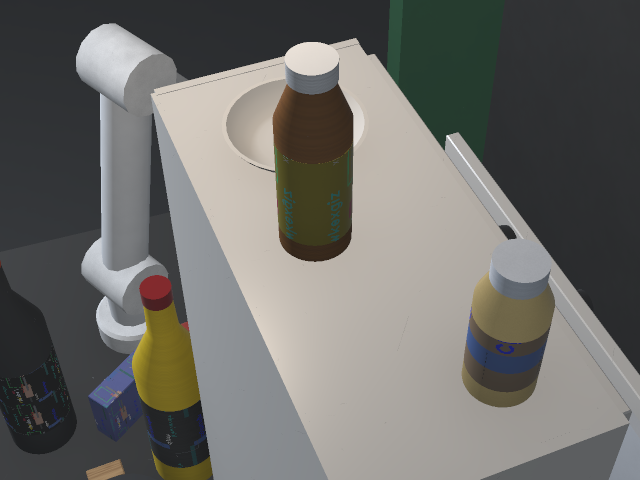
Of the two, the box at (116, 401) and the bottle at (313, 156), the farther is the box.
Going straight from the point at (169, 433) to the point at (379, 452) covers 57.2 cm.
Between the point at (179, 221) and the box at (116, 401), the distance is 41.9 cm.
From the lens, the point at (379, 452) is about 57.0 cm away.
